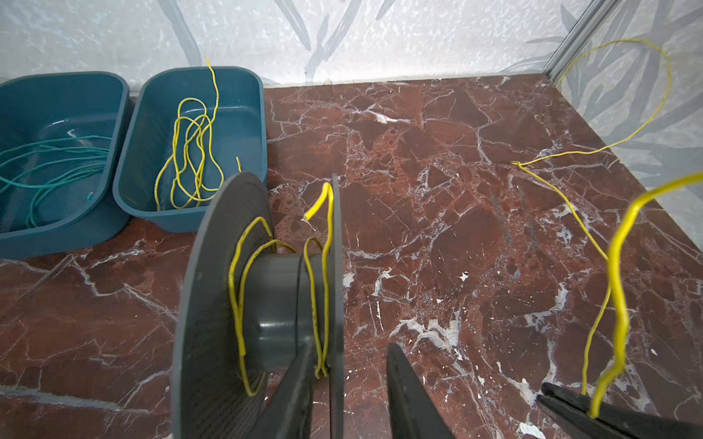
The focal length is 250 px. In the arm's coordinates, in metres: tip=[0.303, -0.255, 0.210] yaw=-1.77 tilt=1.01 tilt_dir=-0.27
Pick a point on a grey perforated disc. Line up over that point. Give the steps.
Grey perforated disc: pixel (213, 410)
Where the gripper would land: (347, 361)
Error right in the image ~ -0.057 m
Error up in the image ~ -0.017 m
Image right, in the arm's axes = (cos(yaw), sin(yaw)) = (cos(-1.77), sin(-1.77)) = (-0.198, -0.980)
Image up, in the arm's axes = (-sin(yaw), cos(yaw)) = (0.980, -0.198)
Move = error right * image right + error up * image up = -0.057 * (-0.198, -0.980) + (-0.017) * (0.980, -0.198) = (-0.005, 0.059) m
Target = tip + move = (0.303, -0.255) + (-0.005, 0.059) = (0.298, -0.196) m
Length of the move = sqrt((-0.005)**2 + 0.059**2) = 0.059 m
Already lined up (within 0.02 m)? 0.059 >= 0.02, so no
